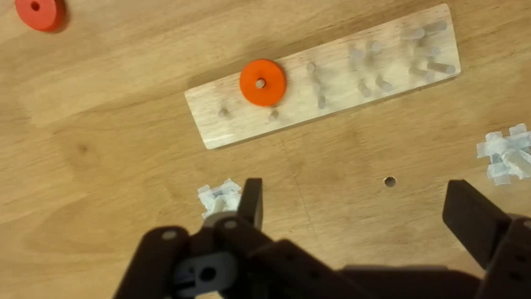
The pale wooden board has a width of 0.054 m.
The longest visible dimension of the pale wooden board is 0.212 m.
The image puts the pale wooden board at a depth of 0.283 m.
